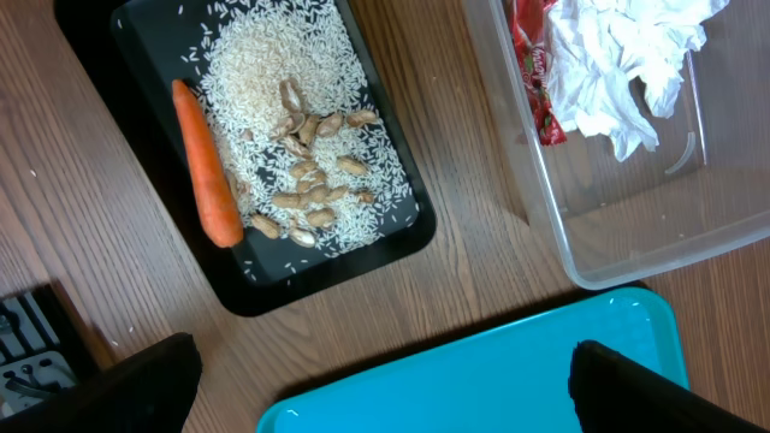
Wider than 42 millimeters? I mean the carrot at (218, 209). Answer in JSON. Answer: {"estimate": false}
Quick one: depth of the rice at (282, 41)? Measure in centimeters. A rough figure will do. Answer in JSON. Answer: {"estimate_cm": 30}
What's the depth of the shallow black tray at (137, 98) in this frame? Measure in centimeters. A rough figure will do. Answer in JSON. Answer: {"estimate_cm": 30}
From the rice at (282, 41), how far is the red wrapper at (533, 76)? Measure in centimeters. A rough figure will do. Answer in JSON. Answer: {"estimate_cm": 19}
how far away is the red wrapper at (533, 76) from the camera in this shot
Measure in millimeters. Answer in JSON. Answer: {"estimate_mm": 272}
